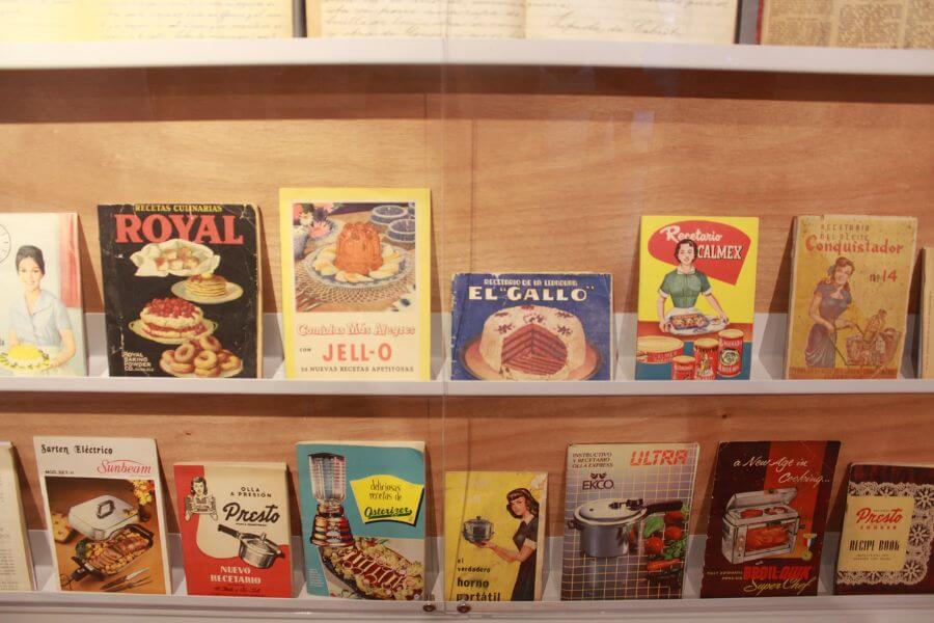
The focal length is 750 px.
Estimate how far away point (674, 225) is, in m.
0.700
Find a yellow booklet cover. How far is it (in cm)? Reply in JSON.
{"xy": [356, 283], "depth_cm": 69.9}
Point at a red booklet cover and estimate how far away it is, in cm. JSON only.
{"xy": [767, 518], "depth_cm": 76.6}
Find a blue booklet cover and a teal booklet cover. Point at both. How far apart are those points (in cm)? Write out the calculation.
Blue booklet cover: at (531, 327), depth ≈ 70.4 cm
Teal booklet cover: at (362, 518), depth ≈ 75.8 cm
Difference in the image plane ≈ 25.7 cm
Depth difference = 75.8 - 70.4 = 5.4 cm
Straight-line distance = √(difference in the image plane² + depth difference²) = √(25.7² + 5.4²) = 26.3 cm
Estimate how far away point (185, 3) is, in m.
0.657
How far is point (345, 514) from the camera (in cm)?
75.7
